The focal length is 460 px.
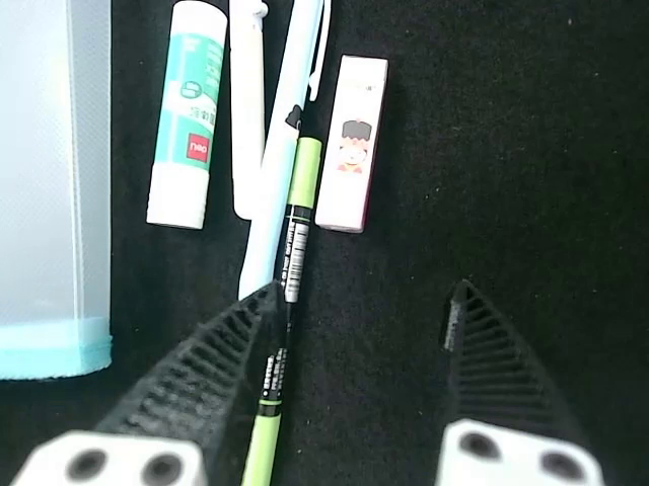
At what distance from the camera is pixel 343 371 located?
16.8 centimetres

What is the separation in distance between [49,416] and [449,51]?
211 mm

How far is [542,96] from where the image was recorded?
160mm

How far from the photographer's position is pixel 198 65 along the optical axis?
0.544 feet

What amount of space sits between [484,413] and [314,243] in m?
0.096

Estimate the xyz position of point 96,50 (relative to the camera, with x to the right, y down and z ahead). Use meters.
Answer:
(-0.089, -0.076, 0.183)

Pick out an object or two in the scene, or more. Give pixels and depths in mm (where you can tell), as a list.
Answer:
- light blue pen [284, 153]: 163 mm
- white pen [245, 100]: 171 mm
- green pen [288, 294]
- pink eraser [352, 141]: 156 mm
- glue stick [188, 128]: 165 mm

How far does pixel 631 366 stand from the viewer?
0.493 feet

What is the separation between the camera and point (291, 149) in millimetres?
164

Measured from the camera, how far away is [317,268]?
17.1 cm

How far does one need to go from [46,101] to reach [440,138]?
0.158 m

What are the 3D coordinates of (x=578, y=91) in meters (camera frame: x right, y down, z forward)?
(0.089, -0.051, 0.158)

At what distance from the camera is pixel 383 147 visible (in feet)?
0.554

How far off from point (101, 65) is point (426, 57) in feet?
0.418

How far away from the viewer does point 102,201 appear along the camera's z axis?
178 mm
